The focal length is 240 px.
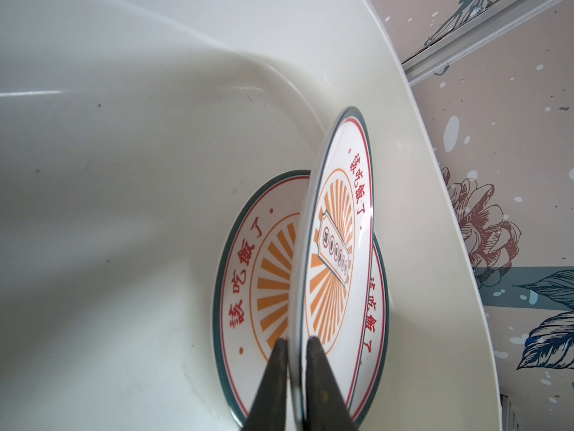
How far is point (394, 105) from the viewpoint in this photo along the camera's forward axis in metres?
0.187

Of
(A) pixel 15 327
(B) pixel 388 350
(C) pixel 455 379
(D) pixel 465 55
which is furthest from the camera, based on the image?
(D) pixel 465 55

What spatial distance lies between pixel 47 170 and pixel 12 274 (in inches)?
1.50

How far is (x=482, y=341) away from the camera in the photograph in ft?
0.661

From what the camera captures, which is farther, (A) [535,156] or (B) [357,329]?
(A) [535,156]

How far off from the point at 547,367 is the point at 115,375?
746 mm

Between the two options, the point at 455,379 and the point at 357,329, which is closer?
the point at 357,329

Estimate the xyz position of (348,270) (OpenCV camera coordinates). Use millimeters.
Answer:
(38, 31, 147)

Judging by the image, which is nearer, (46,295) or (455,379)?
(46,295)

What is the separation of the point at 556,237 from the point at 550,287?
96 mm

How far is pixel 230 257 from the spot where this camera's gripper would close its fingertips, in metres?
0.059

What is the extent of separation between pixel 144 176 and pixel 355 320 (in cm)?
15.8

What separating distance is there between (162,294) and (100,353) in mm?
30

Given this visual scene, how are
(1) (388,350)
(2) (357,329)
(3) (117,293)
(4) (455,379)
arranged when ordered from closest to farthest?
(3) (117,293) → (2) (357,329) → (4) (455,379) → (1) (388,350)

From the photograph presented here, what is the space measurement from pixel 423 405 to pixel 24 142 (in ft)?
0.979

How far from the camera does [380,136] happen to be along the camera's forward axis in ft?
0.667

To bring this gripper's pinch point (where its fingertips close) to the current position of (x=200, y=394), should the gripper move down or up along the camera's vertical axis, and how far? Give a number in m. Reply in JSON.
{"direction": "down", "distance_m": 0.037}

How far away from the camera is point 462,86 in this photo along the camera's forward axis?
454 mm

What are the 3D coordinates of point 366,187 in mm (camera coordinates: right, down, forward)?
(53, -18, 159)

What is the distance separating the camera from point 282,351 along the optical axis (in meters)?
0.085

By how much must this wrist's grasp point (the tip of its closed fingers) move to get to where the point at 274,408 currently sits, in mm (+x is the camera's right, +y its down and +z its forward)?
(-6, -2, -31)

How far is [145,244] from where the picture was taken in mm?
122

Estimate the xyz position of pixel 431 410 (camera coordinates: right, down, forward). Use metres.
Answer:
(0.119, 0.149, 0.198)

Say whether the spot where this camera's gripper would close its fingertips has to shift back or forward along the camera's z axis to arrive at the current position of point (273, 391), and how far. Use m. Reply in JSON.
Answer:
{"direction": "back", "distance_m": 0.026}

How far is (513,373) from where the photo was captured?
529 mm

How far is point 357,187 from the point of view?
0.144m

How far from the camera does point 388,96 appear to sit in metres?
0.186
